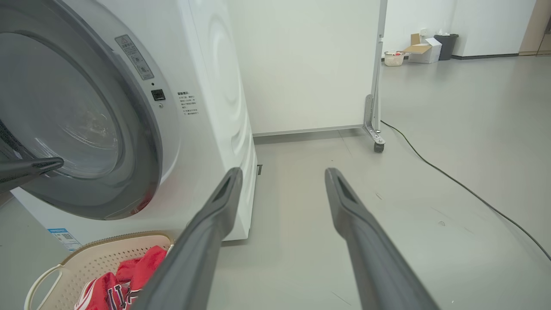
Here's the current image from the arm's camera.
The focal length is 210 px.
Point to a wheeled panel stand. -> (376, 108)
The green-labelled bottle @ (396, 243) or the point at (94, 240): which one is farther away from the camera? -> no green-labelled bottle visible
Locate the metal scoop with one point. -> not in frame
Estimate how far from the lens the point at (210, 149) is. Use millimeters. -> 477 millimetres
